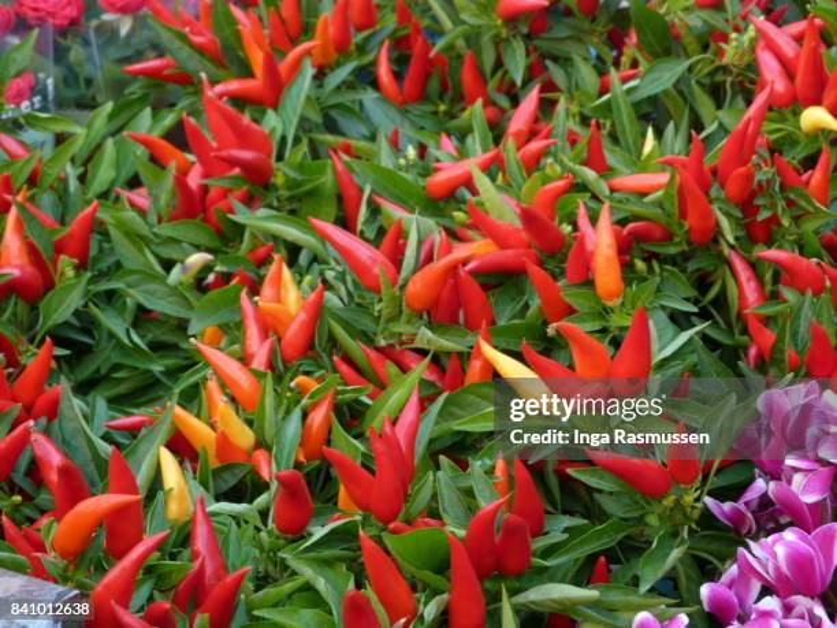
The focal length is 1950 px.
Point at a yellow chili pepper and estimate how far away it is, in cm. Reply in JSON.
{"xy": [174, 487], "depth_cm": 78.3}
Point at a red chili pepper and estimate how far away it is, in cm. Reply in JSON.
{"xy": [127, 516], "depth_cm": 74.4}
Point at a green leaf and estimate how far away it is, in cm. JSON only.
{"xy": [283, 229], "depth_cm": 91.4}
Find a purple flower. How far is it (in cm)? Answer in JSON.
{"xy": [739, 509], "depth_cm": 76.4}
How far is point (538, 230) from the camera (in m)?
0.843
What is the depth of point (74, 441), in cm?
81.1
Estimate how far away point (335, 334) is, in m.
0.851
